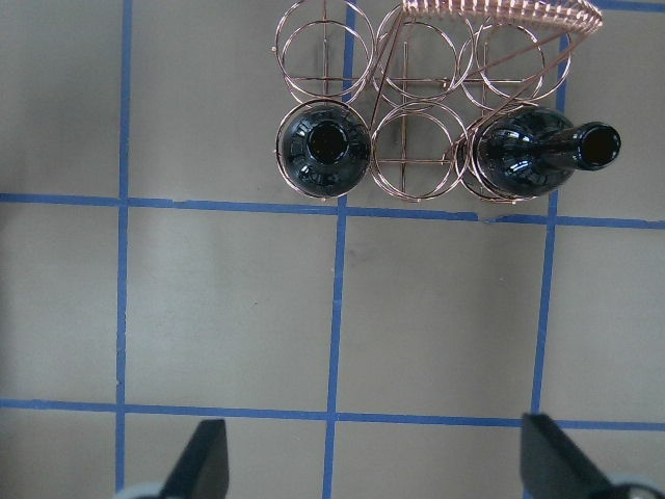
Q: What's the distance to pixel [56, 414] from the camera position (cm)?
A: 55.6 cm
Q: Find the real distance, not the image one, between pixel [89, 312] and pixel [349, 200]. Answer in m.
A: 0.322 m
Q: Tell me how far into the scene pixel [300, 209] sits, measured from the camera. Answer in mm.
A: 538 mm
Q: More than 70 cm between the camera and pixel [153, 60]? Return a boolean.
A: false
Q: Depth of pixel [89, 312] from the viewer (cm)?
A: 54.6 cm
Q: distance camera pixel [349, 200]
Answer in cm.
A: 53.7 cm
